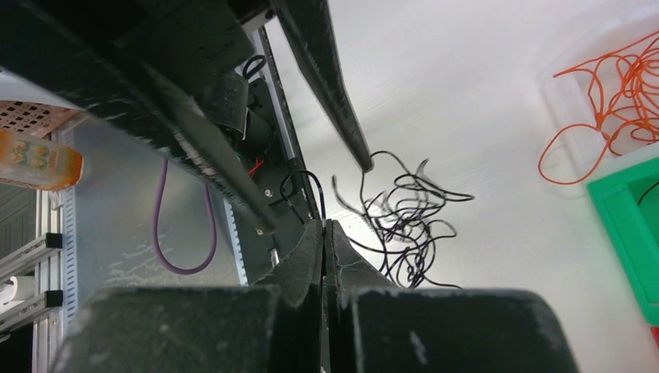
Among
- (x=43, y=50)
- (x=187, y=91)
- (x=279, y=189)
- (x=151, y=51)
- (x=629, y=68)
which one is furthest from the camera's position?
(x=279, y=189)

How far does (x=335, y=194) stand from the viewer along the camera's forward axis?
0.427 m

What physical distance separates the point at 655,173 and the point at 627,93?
0.107m

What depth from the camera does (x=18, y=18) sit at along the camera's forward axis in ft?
0.260

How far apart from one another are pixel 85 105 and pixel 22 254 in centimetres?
74.4

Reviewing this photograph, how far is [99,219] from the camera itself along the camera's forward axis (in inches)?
23.62

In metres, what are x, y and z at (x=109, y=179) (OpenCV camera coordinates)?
(-0.400, -0.014, 0.613)

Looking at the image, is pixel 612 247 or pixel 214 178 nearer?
pixel 214 178

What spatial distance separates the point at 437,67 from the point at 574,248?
245mm

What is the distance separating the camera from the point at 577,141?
0.307 meters

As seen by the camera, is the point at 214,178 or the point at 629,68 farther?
the point at 629,68

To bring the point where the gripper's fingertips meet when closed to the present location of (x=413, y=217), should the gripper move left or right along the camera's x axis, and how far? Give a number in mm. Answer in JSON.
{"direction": "right", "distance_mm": 98}

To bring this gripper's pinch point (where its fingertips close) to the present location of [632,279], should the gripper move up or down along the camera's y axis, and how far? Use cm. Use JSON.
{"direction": "down", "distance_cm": 5.7}

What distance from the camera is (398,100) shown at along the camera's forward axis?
0.420m

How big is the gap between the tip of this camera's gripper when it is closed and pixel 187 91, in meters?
0.088

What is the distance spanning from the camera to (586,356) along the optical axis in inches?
11.54

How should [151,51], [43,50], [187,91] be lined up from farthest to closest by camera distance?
[187,91], [151,51], [43,50]

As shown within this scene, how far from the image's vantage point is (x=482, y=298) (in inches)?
1.32

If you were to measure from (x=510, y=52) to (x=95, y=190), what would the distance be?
0.705m

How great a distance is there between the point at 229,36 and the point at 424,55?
33.9 centimetres

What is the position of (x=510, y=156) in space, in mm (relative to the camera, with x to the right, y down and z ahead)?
(193, -33, 354)

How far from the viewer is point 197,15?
0.123 metres

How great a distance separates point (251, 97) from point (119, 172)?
12.09 inches

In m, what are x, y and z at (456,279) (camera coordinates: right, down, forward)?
(0.134, 0.096, 0.349)

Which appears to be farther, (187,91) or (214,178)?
(187,91)

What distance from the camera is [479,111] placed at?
0.378 metres

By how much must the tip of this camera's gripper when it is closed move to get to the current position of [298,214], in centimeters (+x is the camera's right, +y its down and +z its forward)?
(-3.6, 1.8, 28.8)
